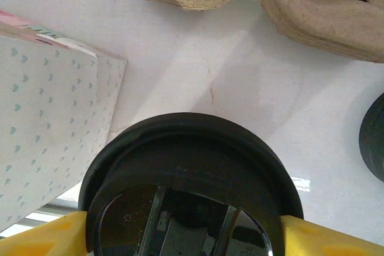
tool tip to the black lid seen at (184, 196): 2 cm
